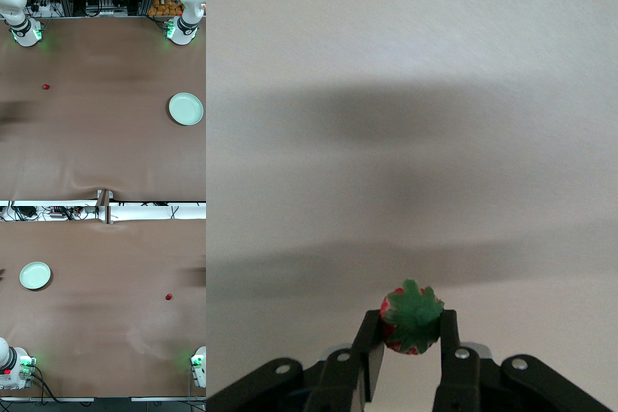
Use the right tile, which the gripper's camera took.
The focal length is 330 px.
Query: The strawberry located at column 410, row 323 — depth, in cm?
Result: 14.1
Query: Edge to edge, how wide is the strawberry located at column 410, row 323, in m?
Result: 0.026
